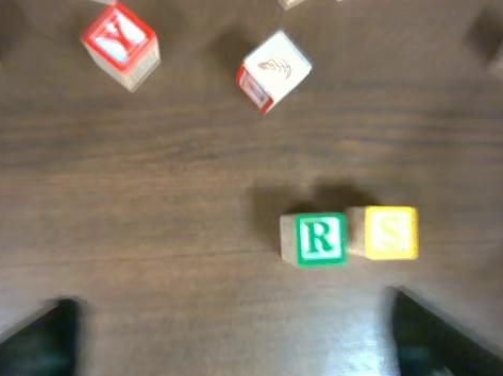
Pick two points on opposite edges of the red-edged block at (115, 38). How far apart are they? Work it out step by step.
Physical span ~ 4.2 cm
Edge pixels: (95, 20), (151, 71)
Span in pixels = sqrt((151 - 95)**2 + (71 - 20)**2) = 76 px
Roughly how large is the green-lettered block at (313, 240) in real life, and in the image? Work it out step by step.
Physical span ~ 3.8 cm
Edge pixels: (281, 240), (346, 240)
Span in pixels = 346 - 281 = 65 px
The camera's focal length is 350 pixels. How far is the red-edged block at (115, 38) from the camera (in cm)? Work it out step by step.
Depth = focal length * physical span / span in pixels = 350 * 4.2 / 76 = 19.3 cm
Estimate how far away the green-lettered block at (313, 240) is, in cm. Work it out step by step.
Depth = focal length * physical span / span in pixels = 350 * 3.8 / 65 = 20.5 cm
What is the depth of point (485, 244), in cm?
24.2
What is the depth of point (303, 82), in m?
0.23
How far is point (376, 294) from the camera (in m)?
0.23
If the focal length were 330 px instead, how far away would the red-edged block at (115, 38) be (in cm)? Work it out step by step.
Depth = focal length * physical span / span in pixels = 330 * 4.2 / 76 = 18.2 cm
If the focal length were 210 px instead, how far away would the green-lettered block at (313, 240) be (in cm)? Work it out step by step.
Depth = focal length * physical span / span in pixels = 210 * 3.8 / 65 = 12.3 cm
